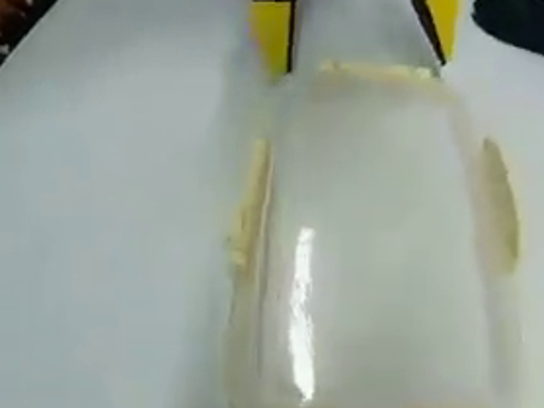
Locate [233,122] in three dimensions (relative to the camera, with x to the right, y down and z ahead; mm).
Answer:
(-21, -43, 213)

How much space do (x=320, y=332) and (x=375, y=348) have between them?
0.021 metres

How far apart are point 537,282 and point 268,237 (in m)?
0.120

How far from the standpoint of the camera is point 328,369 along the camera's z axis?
0.454 feet

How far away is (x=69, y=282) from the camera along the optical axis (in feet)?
0.544

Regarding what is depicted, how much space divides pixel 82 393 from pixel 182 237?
79 millimetres

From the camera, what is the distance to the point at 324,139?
20.2 centimetres

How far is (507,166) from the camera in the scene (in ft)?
0.615

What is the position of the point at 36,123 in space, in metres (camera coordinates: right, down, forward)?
(-0.152, -0.052, 0.229)

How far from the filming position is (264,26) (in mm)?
208

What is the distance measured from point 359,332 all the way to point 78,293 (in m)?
0.119

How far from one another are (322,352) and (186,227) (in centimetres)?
7.9

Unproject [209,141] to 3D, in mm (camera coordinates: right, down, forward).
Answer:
(-32, -32, 206)

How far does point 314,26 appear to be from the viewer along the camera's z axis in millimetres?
265

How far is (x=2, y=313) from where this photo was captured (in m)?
0.159

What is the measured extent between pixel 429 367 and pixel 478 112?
5.95 inches

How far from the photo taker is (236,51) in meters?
0.251

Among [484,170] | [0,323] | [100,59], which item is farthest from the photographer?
[100,59]

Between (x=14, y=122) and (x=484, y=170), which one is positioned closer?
(x=484, y=170)

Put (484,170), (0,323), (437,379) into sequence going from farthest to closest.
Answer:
(484,170) → (0,323) → (437,379)

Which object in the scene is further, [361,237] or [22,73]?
[22,73]

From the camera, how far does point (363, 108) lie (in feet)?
0.702

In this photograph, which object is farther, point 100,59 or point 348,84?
point 100,59
